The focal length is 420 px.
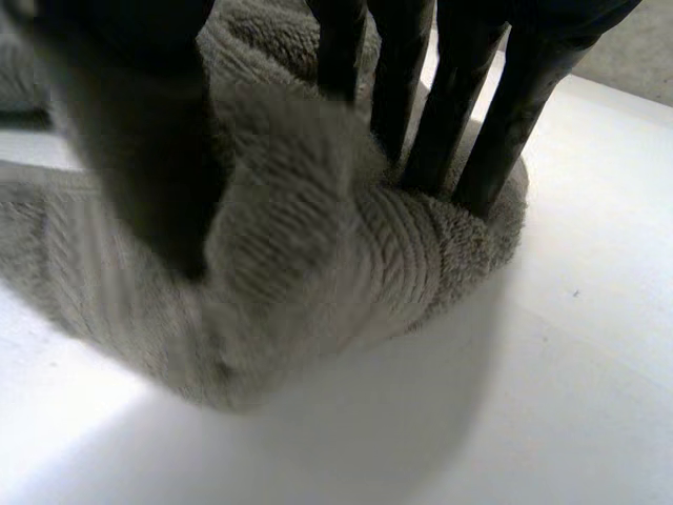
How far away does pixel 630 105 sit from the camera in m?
0.48

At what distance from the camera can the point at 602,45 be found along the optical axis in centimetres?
52.4

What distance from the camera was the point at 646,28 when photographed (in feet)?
1.62

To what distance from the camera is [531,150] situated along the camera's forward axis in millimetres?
373

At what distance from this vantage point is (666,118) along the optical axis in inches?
18.19

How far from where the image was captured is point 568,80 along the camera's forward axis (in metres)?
0.51

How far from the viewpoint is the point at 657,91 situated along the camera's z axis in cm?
50.9
